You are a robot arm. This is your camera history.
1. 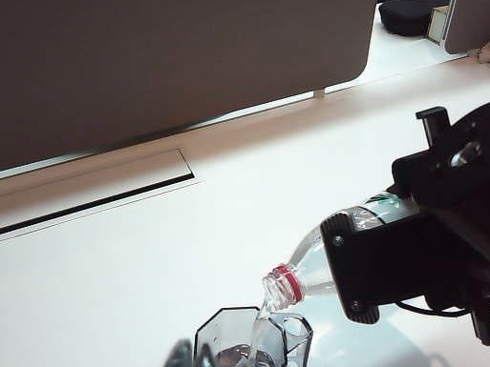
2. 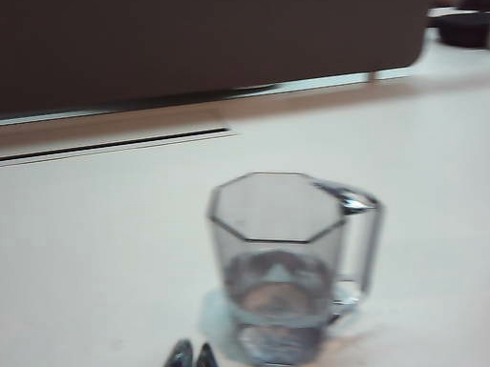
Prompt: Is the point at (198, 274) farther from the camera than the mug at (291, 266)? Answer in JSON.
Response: {"estimate": true}

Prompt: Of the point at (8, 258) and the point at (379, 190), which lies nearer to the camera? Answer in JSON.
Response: {"estimate": "point at (8, 258)"}

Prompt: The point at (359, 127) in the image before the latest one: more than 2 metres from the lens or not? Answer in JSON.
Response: {"estimate": false}

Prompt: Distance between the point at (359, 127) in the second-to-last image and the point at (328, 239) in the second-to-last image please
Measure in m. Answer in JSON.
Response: {"estimate_m": 0.550}

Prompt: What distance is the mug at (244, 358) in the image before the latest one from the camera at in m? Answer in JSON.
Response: {"estimate_m": 0.432}

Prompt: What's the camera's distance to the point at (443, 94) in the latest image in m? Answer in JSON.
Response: {"estimate_m": 0.739}

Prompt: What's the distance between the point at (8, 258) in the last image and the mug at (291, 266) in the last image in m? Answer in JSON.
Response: {"estimate_m": 0.277}

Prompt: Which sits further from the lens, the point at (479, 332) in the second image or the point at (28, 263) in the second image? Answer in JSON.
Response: {"estimate": "point at (28, 263) in the second image"}

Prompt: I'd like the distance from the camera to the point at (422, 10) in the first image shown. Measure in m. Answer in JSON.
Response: {"estimate_m": 1.104}

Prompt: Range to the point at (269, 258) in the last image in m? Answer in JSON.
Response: {"estimate_m": 0.224}

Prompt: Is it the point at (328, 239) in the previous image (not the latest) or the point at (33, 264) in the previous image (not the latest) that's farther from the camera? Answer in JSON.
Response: {"estimate": "point at (33, 264) in the previous image (not the latest)"}

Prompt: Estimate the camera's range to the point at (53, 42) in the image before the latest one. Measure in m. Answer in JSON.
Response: {"estimate_m": 0.610}

